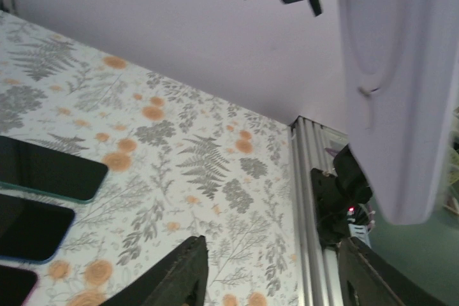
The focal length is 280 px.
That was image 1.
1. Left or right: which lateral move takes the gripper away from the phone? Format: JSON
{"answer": "right"}
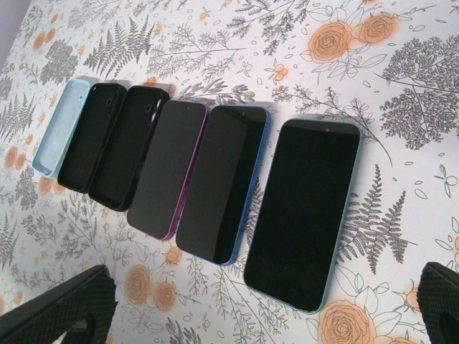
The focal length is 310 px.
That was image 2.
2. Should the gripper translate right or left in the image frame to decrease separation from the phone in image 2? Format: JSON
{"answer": "right"}
